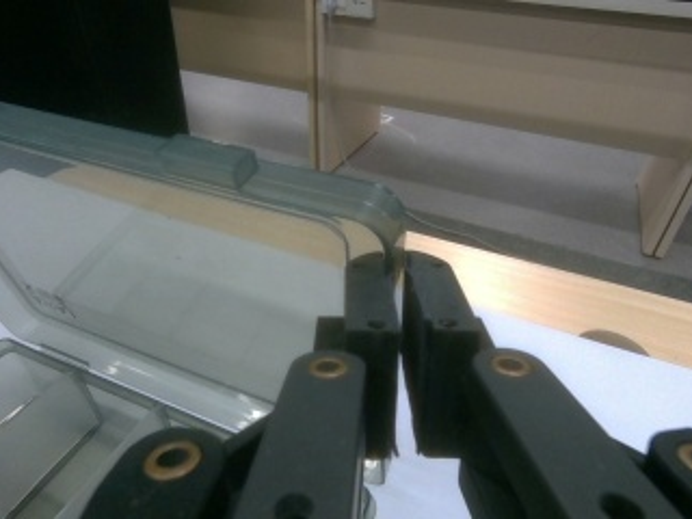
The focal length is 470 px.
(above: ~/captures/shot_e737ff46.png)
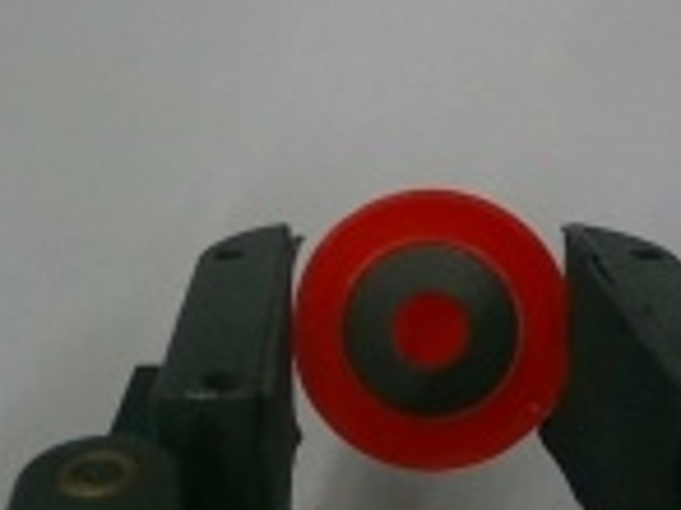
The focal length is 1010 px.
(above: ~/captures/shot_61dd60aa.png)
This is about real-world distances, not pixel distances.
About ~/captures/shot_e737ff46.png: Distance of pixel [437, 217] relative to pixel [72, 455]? Approximately 1.56 m.
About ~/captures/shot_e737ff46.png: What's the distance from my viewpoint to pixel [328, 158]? Approximately 1.86 m.
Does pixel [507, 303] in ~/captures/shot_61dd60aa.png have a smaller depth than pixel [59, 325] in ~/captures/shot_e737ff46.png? Yes.
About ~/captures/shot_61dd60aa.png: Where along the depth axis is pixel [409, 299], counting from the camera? Approximately 0.09 m.
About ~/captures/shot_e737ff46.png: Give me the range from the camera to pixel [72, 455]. Approximately 0.23 m.
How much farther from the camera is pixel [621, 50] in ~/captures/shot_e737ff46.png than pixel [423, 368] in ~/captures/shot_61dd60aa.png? 1.16 m.
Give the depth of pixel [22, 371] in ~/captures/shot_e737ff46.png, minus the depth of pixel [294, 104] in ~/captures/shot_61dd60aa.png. 0.08 m.
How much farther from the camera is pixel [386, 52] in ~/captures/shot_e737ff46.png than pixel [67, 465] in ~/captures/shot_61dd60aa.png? 1.43 m.
